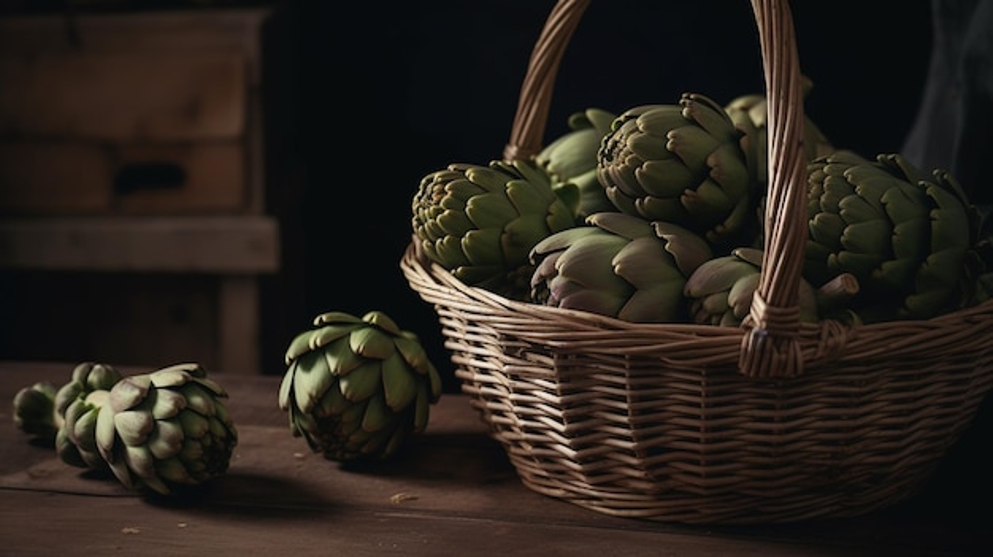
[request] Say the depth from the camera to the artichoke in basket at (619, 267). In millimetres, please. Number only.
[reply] 1038
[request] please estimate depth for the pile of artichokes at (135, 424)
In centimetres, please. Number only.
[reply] 109.6
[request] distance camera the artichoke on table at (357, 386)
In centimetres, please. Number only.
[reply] 113.2
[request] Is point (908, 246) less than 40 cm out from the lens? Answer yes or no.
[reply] no
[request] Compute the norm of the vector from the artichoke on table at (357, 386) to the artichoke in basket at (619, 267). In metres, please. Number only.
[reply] 0.193
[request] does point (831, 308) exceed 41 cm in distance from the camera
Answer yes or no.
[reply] yes
